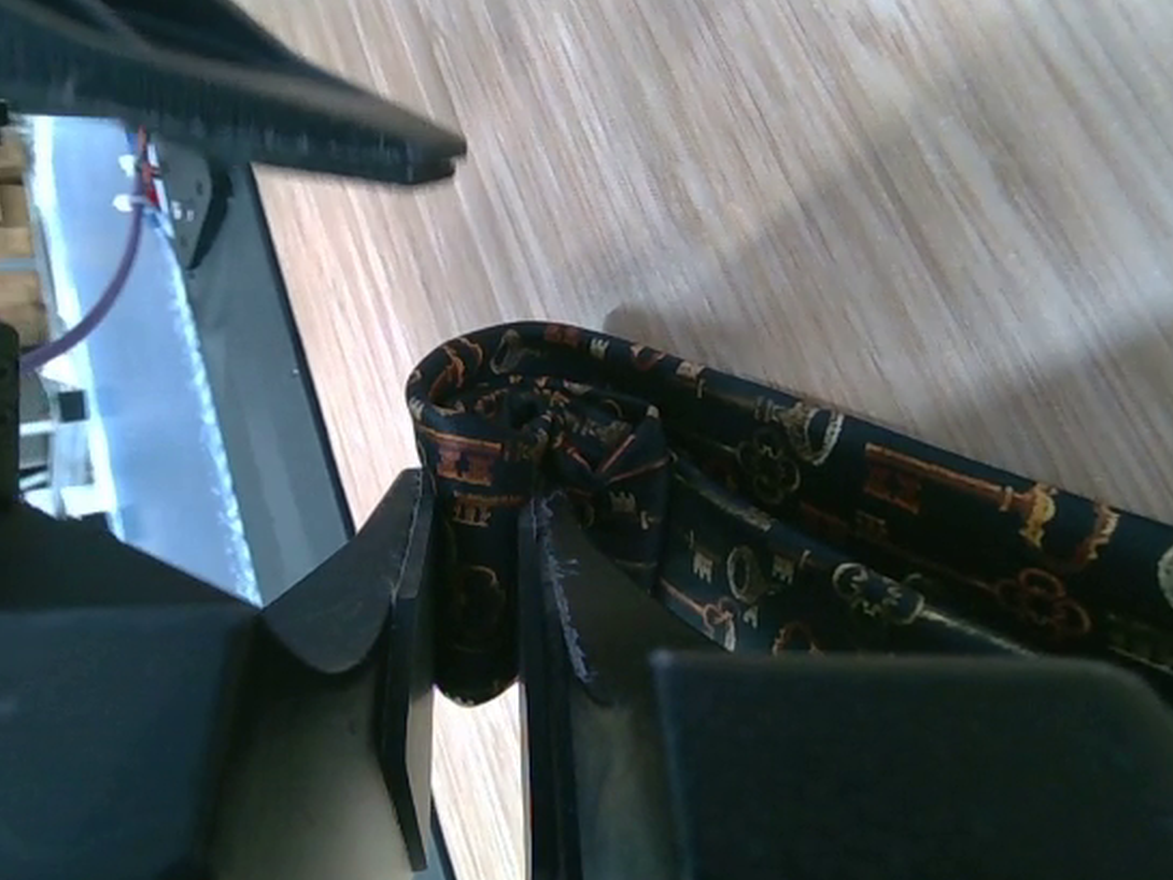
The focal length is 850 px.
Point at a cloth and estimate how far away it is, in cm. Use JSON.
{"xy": [784, 521], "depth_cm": 12.3}
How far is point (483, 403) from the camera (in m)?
0.136
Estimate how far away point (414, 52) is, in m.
0.206
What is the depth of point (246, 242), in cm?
32.7
